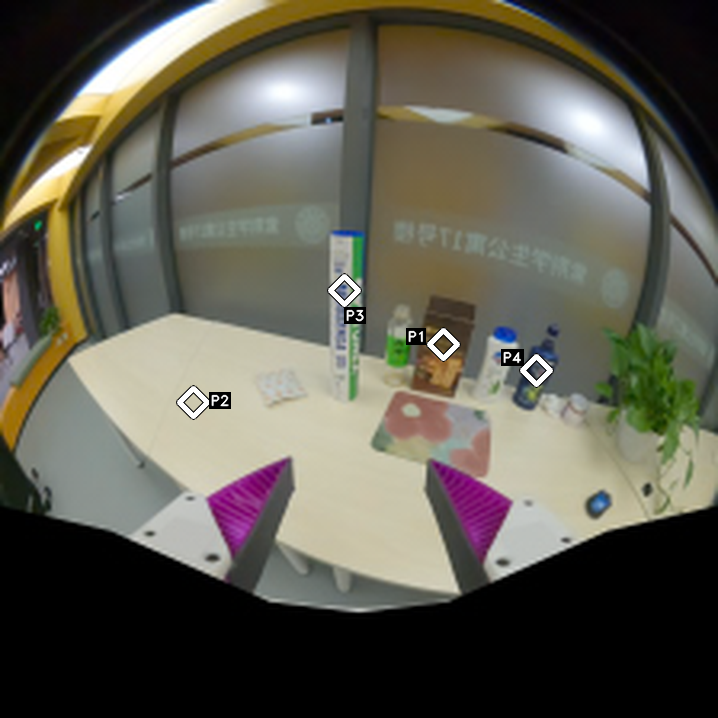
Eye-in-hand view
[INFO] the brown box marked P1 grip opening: 0.106 metres
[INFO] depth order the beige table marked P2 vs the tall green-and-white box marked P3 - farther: the beige table
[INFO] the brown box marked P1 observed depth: 0.629 metres
